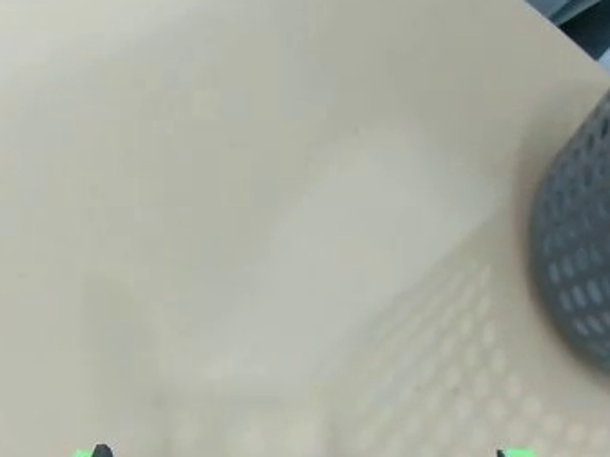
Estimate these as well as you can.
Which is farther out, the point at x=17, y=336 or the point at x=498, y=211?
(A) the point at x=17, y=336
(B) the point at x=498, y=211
(B) the point at x=498, y=211
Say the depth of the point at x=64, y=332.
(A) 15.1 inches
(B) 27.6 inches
(A) 15.1 inches
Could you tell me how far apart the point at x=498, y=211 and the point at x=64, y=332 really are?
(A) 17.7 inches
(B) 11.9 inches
(B) 11.9 inches
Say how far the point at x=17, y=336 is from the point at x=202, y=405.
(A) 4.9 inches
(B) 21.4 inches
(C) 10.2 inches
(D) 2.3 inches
(A) 4.9 inches
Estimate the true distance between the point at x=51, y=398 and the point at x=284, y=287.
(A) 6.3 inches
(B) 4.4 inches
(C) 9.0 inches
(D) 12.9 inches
(A) 6.3 inches
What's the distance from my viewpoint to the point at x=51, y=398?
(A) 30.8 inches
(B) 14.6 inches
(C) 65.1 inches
(B) 14.6 inches
